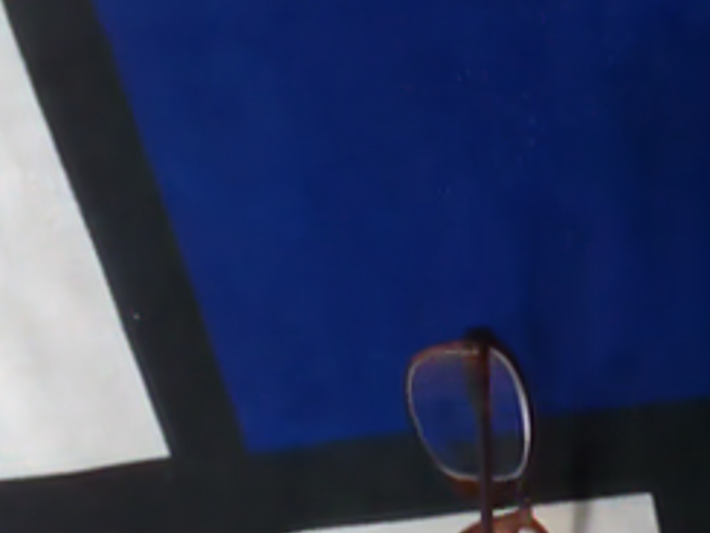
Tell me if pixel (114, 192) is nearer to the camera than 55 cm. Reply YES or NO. YES
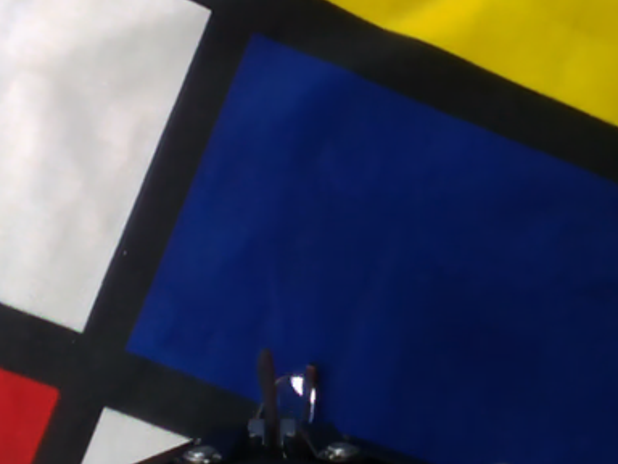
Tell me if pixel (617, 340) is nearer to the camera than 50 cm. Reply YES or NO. YES
